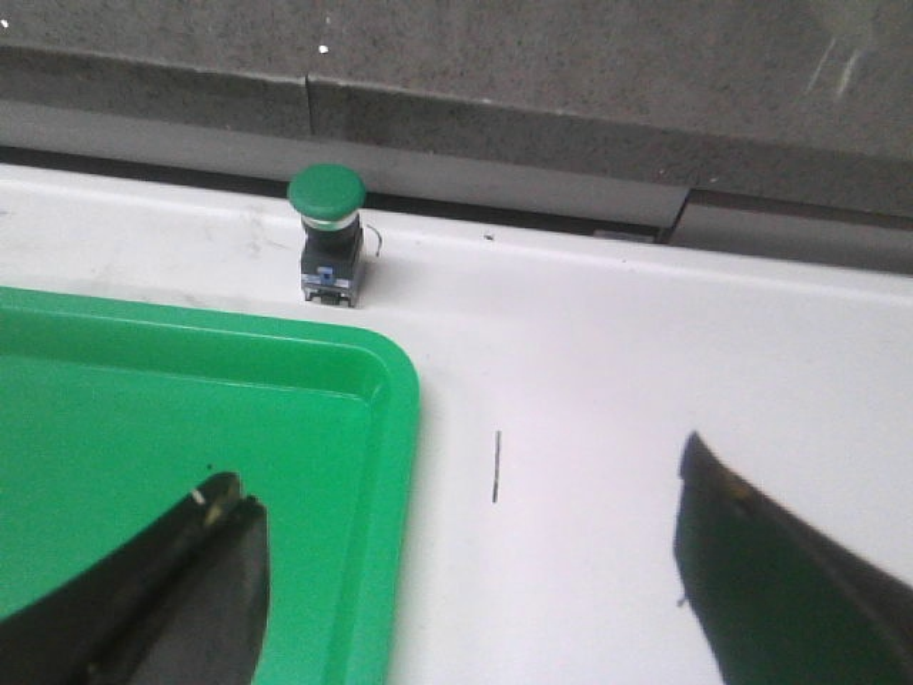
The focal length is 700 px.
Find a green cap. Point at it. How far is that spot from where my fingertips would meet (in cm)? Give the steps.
Where the fingertips would meet: pixel (469, 518), depth ≈ 11.7 cm
Green cap: pixel (324, 191), depth ≈ 34.9 cm
Ahead = object depth − fingertip depth = 34.9 − 11.7 = 23.2 cm
Right of the fingertips ≈ -6.6 cm
Down from the fingertips ≈ -9.8 cm
Straight-line distance = √(ahead² + right² + down²) = √(23.2² + (-6.6)² + (-9.8)²) = 26.0 cm
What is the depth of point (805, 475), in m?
0.359
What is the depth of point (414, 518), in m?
0.328
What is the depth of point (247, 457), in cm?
33.6
